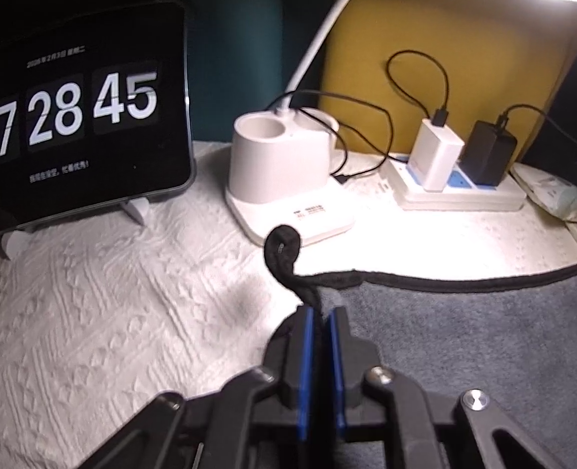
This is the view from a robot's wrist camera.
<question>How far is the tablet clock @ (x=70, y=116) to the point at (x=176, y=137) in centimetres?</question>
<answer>10.3cm</answer>
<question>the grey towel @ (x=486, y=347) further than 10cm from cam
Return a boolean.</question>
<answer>True</answer>
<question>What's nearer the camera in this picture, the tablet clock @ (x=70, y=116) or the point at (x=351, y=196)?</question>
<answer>The tablet clock @ (x=70, y=116)</answer>
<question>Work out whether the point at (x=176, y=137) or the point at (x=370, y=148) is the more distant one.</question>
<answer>The point at (x=370, y=148)</answer>
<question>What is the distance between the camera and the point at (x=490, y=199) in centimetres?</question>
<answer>29.5cm</answer>
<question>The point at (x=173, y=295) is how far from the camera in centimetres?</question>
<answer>19.2cm</answer>
